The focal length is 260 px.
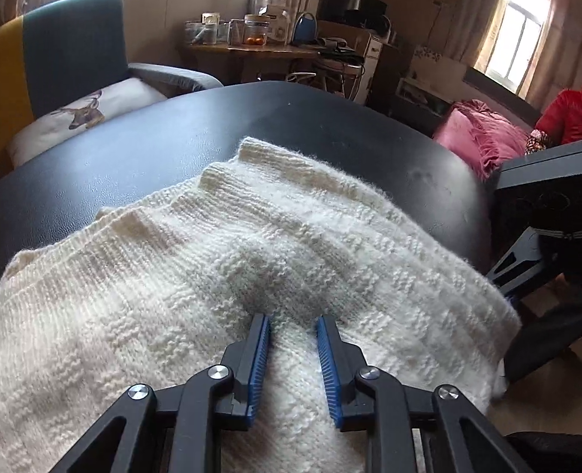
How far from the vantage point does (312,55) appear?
1.164 m

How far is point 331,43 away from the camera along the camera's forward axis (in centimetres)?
141.3

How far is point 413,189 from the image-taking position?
340mm

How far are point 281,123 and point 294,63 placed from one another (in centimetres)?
112.6

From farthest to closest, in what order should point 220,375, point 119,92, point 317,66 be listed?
point 317,66 → point 119,92 → point 220,375

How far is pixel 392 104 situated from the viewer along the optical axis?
2339mm

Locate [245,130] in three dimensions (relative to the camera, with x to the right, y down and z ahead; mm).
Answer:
(-68, -159, 372)

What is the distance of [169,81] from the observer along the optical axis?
63.0 centimetres

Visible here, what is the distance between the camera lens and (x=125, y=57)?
648 mm

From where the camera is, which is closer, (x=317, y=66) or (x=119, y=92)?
(x=119, y=92)

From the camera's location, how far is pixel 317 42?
1.443m

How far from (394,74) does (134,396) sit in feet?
9.769

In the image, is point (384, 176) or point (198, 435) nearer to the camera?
point (198, 435)

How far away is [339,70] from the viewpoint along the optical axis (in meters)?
1.462

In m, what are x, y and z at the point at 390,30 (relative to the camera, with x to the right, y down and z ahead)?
(0.892, -1.898, 1.750)

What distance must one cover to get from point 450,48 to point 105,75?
9.285 feet

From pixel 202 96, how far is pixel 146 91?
366mm

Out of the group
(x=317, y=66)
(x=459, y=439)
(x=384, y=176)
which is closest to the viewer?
(x=459, y=439)

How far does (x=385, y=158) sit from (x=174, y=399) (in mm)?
418

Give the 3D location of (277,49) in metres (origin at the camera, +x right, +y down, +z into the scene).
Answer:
(-0.067, -0.910, 1.052)

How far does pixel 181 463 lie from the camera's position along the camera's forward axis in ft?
0.128

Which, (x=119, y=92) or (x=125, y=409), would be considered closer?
(x=125, y=409)
